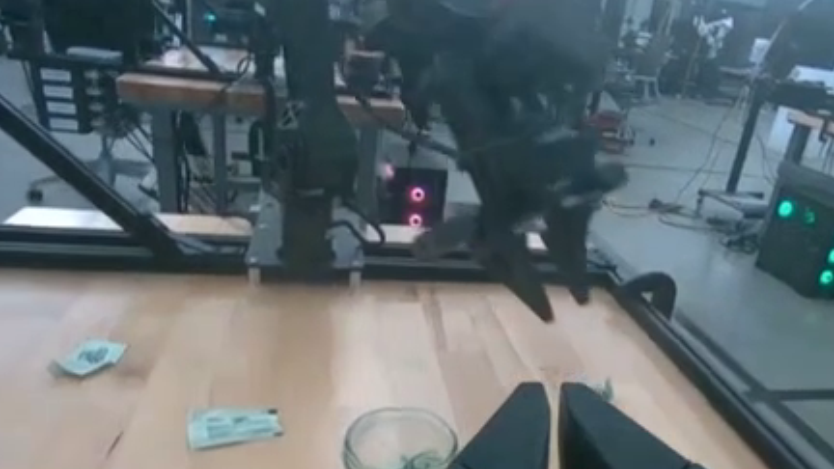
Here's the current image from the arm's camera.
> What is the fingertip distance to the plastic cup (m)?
Approx. 0.311 m
